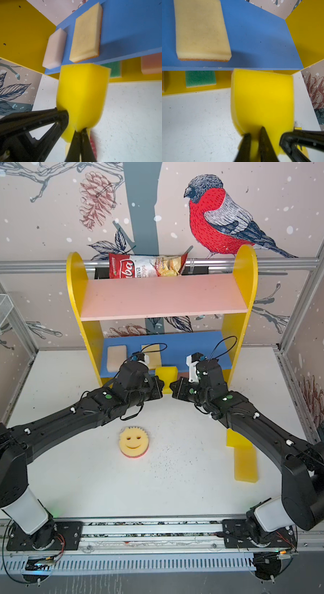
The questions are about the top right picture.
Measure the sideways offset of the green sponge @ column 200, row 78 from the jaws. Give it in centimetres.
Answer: 13.9 cm to the left
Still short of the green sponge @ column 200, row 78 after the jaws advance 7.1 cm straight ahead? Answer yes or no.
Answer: yes
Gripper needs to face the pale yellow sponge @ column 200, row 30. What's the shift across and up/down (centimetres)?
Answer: 8.0 cm to the left and 8.7 cm up
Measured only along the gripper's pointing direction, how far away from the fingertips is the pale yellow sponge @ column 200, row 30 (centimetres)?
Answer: 9.2 cm
